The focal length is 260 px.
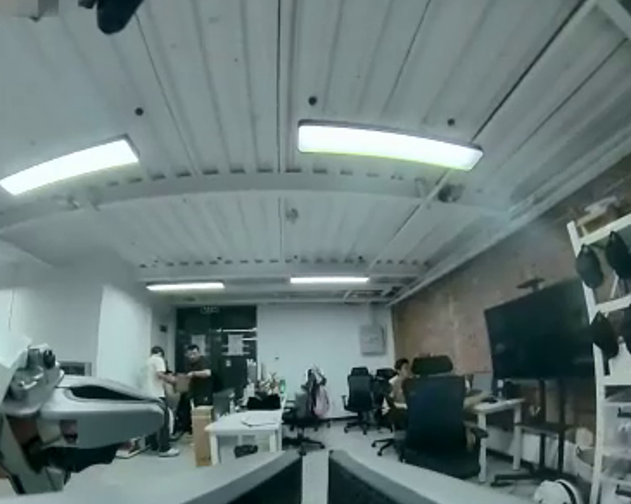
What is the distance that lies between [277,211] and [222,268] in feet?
5.240

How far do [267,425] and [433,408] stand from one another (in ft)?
4.443

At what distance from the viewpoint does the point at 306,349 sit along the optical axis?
4.787 m

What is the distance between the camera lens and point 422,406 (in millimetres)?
1671

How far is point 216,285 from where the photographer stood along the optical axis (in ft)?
11.802

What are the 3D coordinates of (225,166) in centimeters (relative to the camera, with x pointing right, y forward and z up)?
(-73.9, 217.9, 73.5)

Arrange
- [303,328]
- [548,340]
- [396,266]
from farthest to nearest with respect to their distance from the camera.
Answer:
[303,328]
[396,266]
[548,340]

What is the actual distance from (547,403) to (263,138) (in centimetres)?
315.3

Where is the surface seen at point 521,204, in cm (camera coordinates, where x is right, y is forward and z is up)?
(200.1, 225.1, 58.0)

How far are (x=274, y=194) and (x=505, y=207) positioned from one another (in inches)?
92.22

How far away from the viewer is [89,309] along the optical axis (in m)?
2.766

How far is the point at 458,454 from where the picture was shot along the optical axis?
4.258 ft

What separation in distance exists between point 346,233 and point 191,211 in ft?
6.010

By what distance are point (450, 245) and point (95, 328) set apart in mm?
4937

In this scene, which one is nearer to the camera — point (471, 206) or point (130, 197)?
point (130, 197)

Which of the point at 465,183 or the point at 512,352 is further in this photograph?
the point at 465,183

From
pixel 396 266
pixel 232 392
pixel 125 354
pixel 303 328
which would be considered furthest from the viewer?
pixel 303 328

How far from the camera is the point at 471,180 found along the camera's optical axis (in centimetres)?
236.4

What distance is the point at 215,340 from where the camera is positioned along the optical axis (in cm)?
472.7

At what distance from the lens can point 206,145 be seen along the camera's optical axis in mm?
1947

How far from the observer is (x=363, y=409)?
3870 mm

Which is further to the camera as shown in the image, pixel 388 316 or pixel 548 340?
pixel 388 316

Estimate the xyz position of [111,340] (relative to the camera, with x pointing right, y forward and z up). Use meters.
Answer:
(-2.814, 2.896, -1.047)
